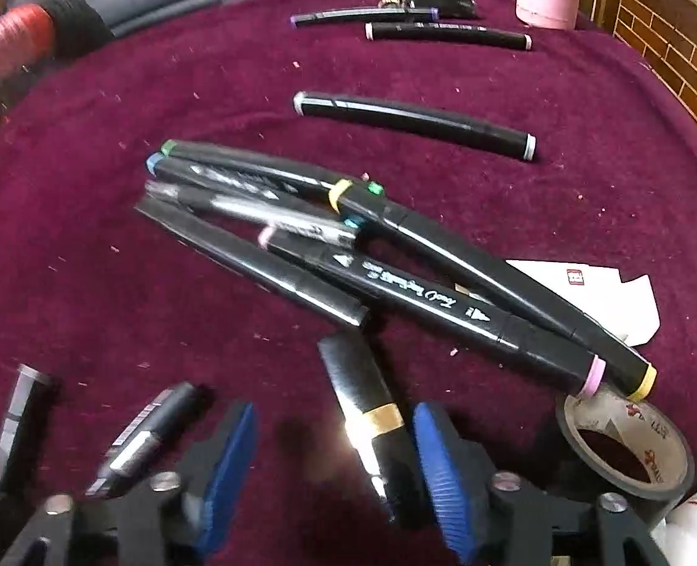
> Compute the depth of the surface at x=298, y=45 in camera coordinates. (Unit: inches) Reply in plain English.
The camera is separated from the surface at x=298, y=45 by 11.5 inches.
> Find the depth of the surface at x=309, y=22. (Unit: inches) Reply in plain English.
Looking through the camera, the surface at x=309, y=22 is about 12.2 inches away.
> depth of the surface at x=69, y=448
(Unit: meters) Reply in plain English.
The surface at x=69, y=448 lies at roughly 0.130 meters from the camera.
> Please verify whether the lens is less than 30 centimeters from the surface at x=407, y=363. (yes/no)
yes
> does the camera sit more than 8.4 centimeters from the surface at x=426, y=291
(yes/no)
yes
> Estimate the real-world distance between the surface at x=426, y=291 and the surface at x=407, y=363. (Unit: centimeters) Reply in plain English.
A straight line from the surface at x=426, y=291 to the surface at x=407, y=363 would be 3.0 centimeters long.
